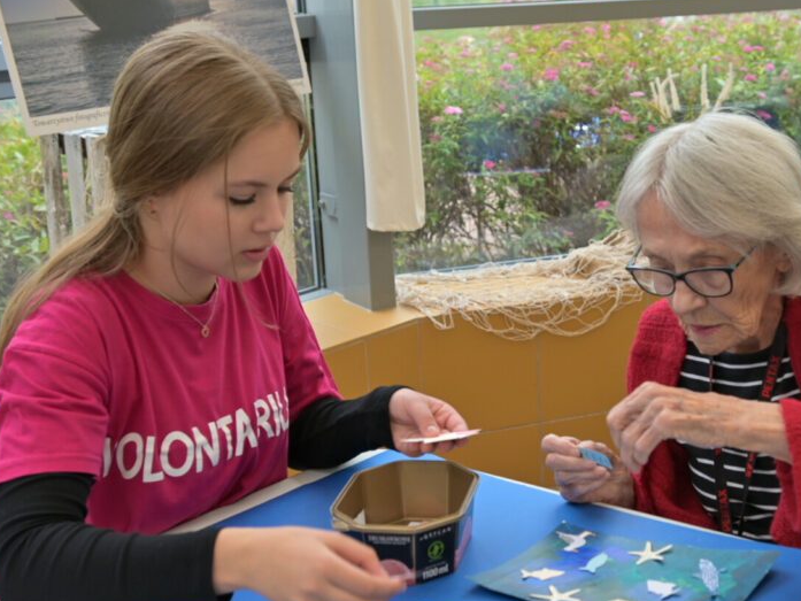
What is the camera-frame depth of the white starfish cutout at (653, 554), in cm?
145.2
